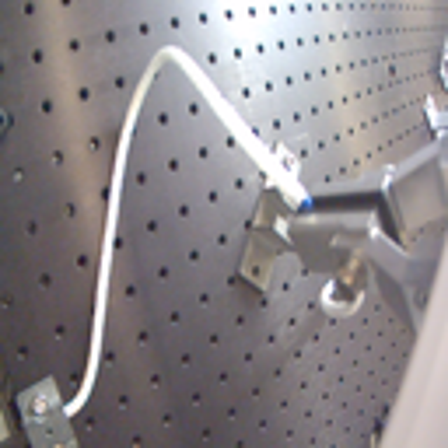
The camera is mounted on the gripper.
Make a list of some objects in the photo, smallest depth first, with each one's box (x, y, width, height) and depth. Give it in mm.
- metal bracket: [18, 378, 62, 70], 185 mm
- metal bracket: [238, 189, 52, 101], 277 mm

